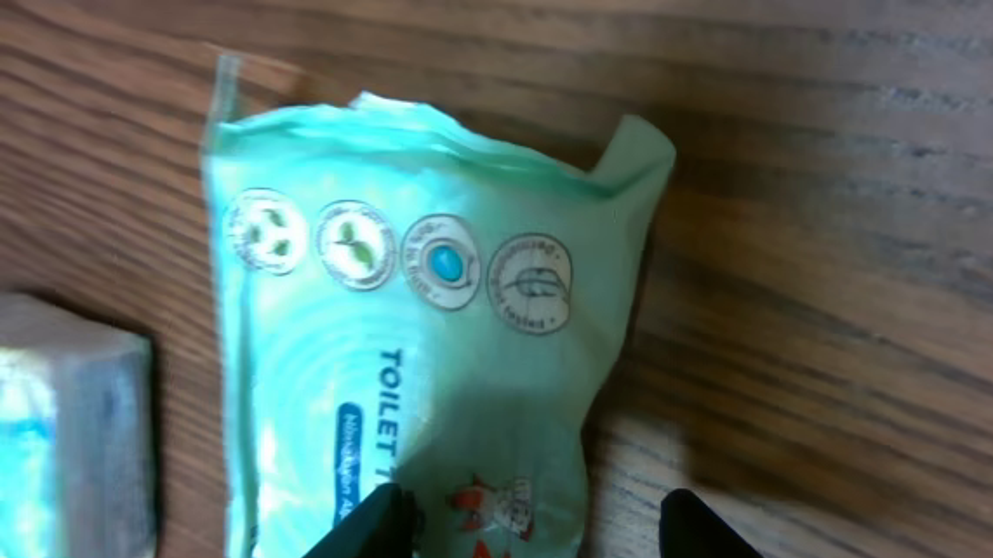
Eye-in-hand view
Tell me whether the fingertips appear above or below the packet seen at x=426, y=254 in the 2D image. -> below
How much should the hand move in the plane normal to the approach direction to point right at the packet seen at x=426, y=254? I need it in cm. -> left by 1.8cm / up by 4.4cm
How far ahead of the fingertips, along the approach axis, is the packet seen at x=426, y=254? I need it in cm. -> 0.8cm
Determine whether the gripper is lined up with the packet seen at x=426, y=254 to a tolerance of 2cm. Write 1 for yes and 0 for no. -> 0
